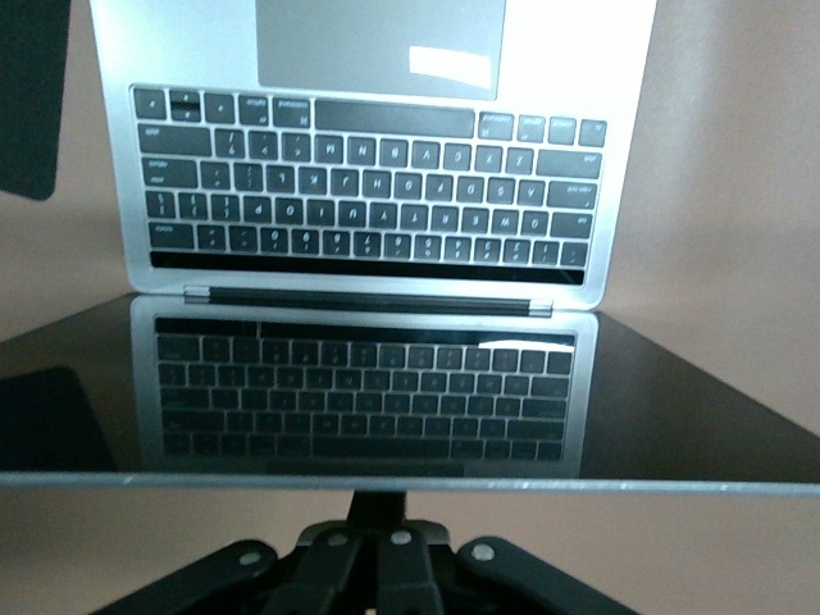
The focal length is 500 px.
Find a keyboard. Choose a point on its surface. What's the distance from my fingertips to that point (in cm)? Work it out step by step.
Where the fingertips would meet: at (382, 500), depth: about 16.4 cm
Keyboard: at (297, 182), depth: about 29.2 cm
Ahead = object depth - fingertip depth = 29.2 - 16.4 = 12.8 cm
Right of the fingertips: about -5.8 cm
Down from the fingertips: about -13.9 cm
Distance = sqrt(ahead^2 + right^2 + down^2) = sqrt(12.8^2 + (-5.8)^2 + (-13.9)^2) = 19.8 cm
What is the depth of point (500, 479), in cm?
12.9
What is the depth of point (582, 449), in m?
0.146
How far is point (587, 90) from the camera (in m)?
0.286
